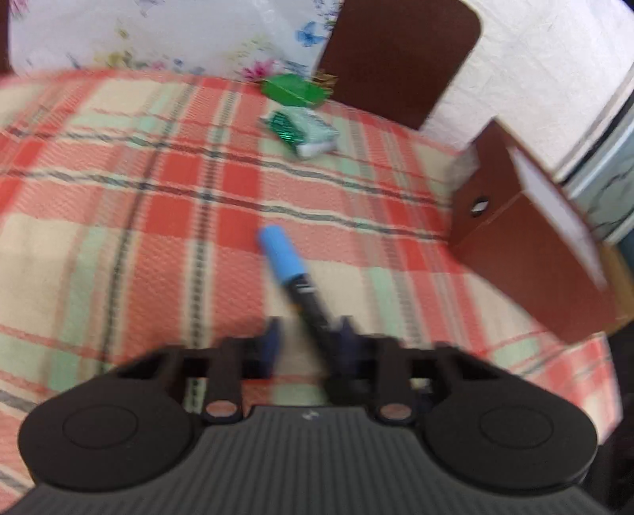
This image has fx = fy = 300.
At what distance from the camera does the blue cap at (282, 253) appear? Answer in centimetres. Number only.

17.4

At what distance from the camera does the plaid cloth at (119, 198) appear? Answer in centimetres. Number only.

16.4

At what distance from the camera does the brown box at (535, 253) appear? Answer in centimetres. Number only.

21.9

